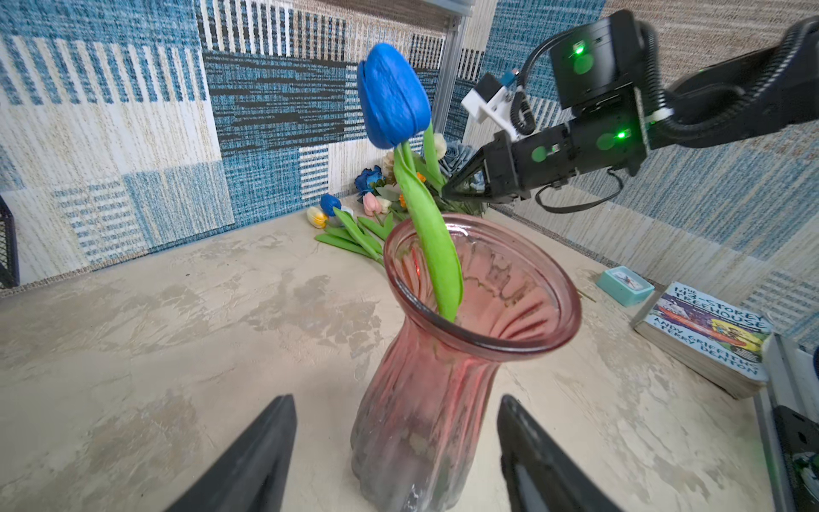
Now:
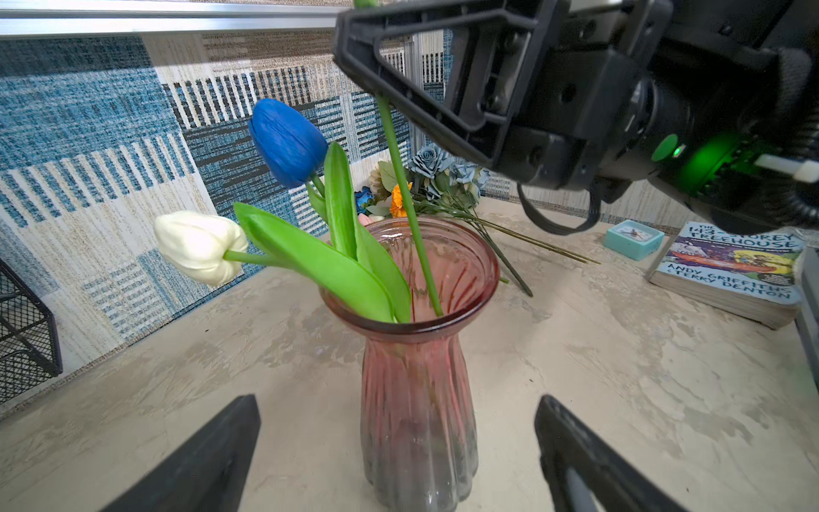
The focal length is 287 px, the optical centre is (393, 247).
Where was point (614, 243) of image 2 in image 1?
[606, 285]
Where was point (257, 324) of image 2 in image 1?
[244, 281]
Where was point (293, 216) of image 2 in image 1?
[297, 176]
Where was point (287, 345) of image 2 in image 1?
[276, 311]
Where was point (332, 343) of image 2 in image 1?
[324, 319]
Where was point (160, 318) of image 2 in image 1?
[134, 248]
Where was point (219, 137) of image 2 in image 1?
[241, 69]
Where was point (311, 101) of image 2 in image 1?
[344, 61]
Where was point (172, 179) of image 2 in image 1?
[179, 100]
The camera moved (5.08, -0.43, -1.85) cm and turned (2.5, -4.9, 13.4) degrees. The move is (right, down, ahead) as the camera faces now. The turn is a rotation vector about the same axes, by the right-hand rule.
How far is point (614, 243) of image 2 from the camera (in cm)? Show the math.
In image 1: (606, 285)
Lens distortion: small
With the camera's turn undone = (606, 285) rotated by (-2.5, 4.9, -13.4) degrees = (652, 244)
Parallax in x = 652 − 614 = 38 px
Pixels from centre = 652 − 393 = 259 px
Depth = (focal length × move right − pixels from centre × move ahead) ÷ parallax = (287 × 5.08 − 259 × (-1.85)) ÷ 38 = (1457.96 − (-479.15)) ÷ 38 = 1937.11 ÷ 38 = 51.0 cm
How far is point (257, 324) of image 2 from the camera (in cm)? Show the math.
In image 1: (244, 281)
Lens distortion: small
With the camera's turn undone = (244, 281) rotated by (-2.5, 4.9, -13.4) degrees = (285, 322)
Parallax in x = 285 − 257 = 28 px
Pixels from centre = 285 − 393 = -108 px
Depth = (focal length × move right − pixels from centre × move ahead) ÷ parallax = (287 × 5.08 − (-108) × (-1.85)) ÷ 28 = (1457.96 − 199.8) ÷ 28 = 1258.16 ÷ 28 = 44.9 cm
